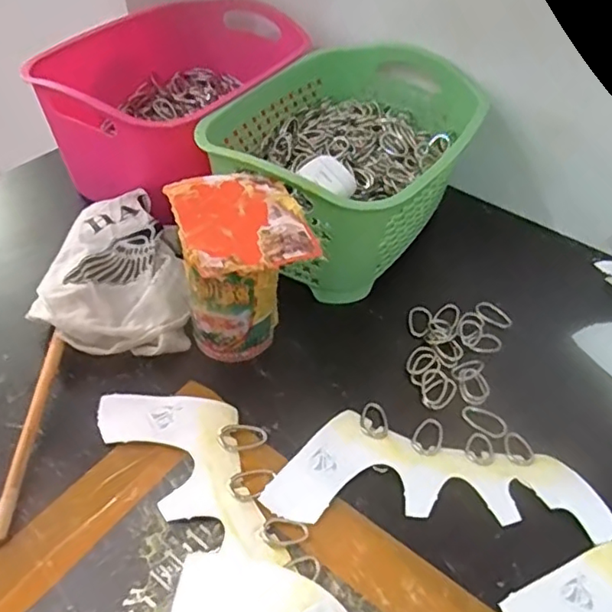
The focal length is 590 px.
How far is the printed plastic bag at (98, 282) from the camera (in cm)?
48.8
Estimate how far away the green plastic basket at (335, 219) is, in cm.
55.5
